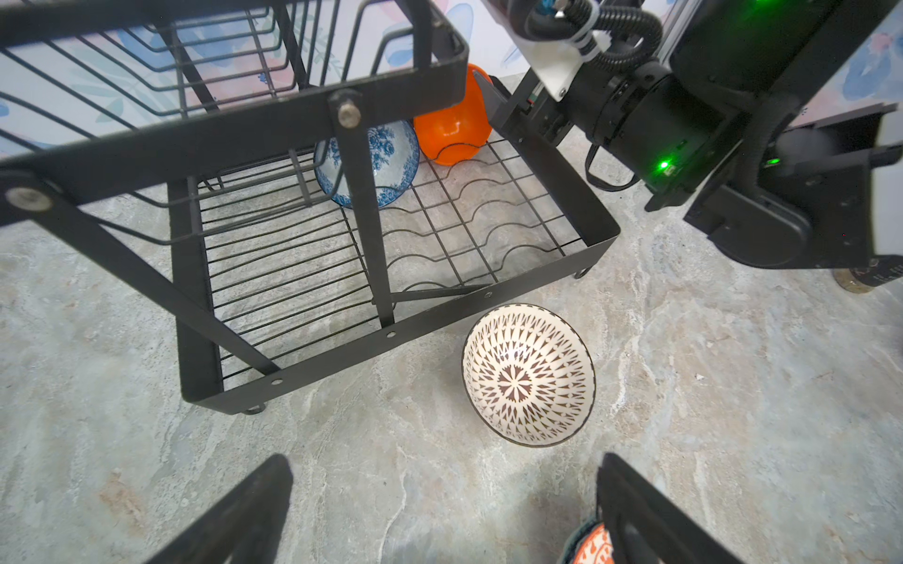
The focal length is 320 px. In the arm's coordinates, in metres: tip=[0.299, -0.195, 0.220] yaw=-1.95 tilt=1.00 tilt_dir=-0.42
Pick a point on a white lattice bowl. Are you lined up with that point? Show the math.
White lattice bowl: pixel (528, 374)
Spot straight below the gripper: (429, 482)
Offset right in the picture: about 0.096 m
Offset up in the picture: about 0.085 m
Picture right, in the arm's axes = (cos(yaw), sin(yaw)) = (cos(-1.95), sin(-1.95)) = (-0.370, -0.929)
Picture up, in the arm's axes = (-sin(yaw), cos(yaw)) = (0.929, -0.370)
Move = offset right * picture right + offset up * picture up = 0.096 * (-0.370, -0.929) + 0.085 * (0.929, -0.370) = (0.043, -0.121) m
Goal = tip + move = (0.299, -0.195) + (0.043, -0.121) = (0.342, -0.316) m
Length of the move = sqrt(0.043^2 + (-0.121)^2) = 0.128 m
Lined up (within 0.02 m)? 0.128 >= 0.02, so no
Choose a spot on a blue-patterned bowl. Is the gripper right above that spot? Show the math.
Blue-patterned bowl: pixel (395, 161)
Spot straight below the gripper: (429, 482)
Offset right in the picture: about -0.046 m
Offset up in the picture: about 0.323 m
Picture right, in the arm's axes = (cos(yaw), sin(yaw)) = (cos(-1.95), sin(-1.95)) = (-0.370, -0.929)
Picture up, in the arm's axes = (-sin(yaw), cos(yaw)) = (0.929, -0.370)
Move = offset right * picture right + offset up * picture up = -0.046 * (-0.370, -0.929) + 0.323 * (0.929, -0.370) = (0.317, -0.077) m
Goal = tip + move = (0.299, -0.195) + (0.317, -0.077) = (0.616, -0.272) m
Length of the move = sqrt(0.317^2 + (-0.077)^2) = 0.326 m
Lined up (within 0.02 m)? 0.326 >= 0.02, so no
